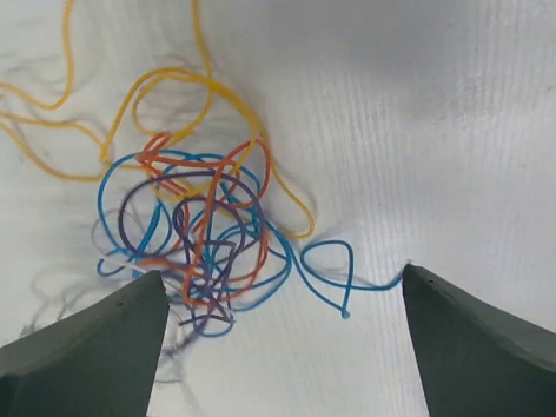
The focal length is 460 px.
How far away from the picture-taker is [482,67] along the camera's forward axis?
172 mm

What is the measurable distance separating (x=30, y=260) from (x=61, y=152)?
9.2cm

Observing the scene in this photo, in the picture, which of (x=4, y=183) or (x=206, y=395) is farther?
(x=206, y=395)

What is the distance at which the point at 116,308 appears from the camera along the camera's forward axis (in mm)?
108

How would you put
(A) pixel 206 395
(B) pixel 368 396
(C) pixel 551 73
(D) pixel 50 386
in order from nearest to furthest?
(D) pixel 50 386 < (C) pixel 551 73 < (B) pixel 368 396 < (A) pixel 206 395

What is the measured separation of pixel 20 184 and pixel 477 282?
24.7cm

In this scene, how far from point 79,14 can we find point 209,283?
14.9cm

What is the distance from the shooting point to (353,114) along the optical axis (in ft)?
0.628

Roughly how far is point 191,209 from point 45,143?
80mm

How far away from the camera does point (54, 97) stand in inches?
8.55

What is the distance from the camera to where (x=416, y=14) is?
6.70 inches

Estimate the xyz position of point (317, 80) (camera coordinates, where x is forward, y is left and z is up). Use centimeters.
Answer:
(18.8, -1.6, 5.2)

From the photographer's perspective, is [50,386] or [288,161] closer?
[50,386]

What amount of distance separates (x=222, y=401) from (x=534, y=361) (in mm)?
296

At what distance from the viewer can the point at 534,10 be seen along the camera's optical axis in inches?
6.34

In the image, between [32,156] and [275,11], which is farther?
[32,156]

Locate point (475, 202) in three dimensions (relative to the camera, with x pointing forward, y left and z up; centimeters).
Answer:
(20.2, -8.8, 0.3)

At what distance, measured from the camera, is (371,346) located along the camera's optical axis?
26.7 cm

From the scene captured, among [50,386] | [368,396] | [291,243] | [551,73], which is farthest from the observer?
[368,396]

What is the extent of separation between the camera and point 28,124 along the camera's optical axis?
0.228 metres

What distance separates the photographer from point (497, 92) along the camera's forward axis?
17.5cm

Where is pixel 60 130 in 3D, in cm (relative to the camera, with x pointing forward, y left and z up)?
(22.7, 10.7, 3.8)
